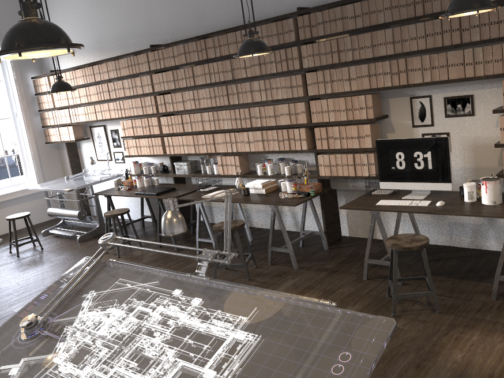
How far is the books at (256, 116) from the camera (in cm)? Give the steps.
Opposite edges: (254, 107), (257, 126)
Real span ≈ 22.1 cm
Apparent span = √((257 − 254)² + (126 − 107)²) = 19 px
Focal length ≈ 510 px
Depth = focal length × real span ÷ apparent span = 510 × 22.1 ÷ 19 = 593.2 cm
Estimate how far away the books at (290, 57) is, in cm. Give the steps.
Opposite edges: (288, 48), (291, 70)
Real span ≈ 23.0 cm
Apparent span = √((291 − 288)² + (70 − 48)²) = 22 px
Depth = focal length × real span ÷ apparent span = 510 × 23.0 ÷ 22 = 533.2 cm
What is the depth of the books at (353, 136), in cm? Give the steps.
Opposite edges: (351, 125), (353, 148)
Real span ≈ 22.1 cm
Apparent span = √((353 − 351)² + (148 − 125)²) = 23 px
Depth = focal length × real span ÷ apparent span = 510 × 22.1 ÷ 23 = 490.0 cm
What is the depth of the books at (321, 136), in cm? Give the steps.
Opposite edges: (320, 127), (322, 149)
Real span ≈ 22.6 cm
Apparent span = √((322 − 320)² + (149 − 127)²) = 22 px
Depth = focal length × real span ÷ apparent span = 510 × 22.6 ÷ 22 = 523.9 cm
